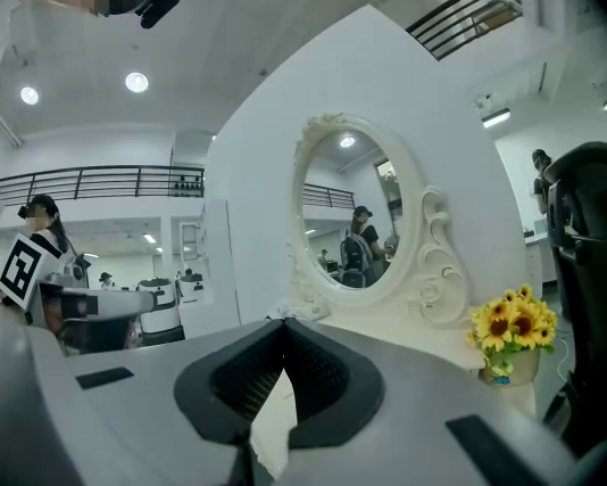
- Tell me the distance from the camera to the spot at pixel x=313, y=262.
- 2.4ft
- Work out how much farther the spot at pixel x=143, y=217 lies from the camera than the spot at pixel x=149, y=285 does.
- 2.1ft
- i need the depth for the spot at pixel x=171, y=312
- 7.2ft
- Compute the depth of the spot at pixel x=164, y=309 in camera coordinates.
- 7.0ft
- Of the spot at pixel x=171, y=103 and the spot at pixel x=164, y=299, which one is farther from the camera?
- the spot at pixel x=171, y=103
